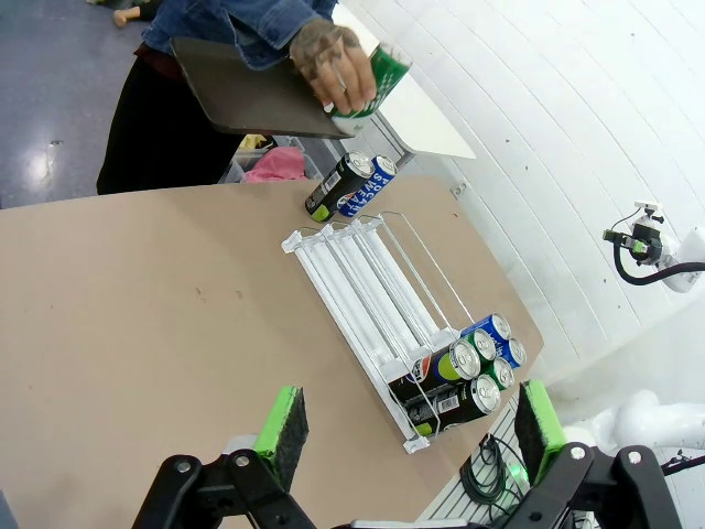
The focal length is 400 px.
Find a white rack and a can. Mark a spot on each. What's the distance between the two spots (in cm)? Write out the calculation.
White rack: pixel (390, 330), depth ≈ 65.9 cm
Can: pixel (354, 170), depth ≈ 62.3 cm
Gap across the image ≈ 26.5 cm
Depth gap = 65.9 - 62.3 = 3.6 cm
Distance = √(gap across the image² + depth gap²) = √(26.5² + 3.6²) = 26.7 cm
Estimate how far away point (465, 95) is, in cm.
198.9
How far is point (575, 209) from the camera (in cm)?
174.3
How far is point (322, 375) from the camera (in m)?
0.540
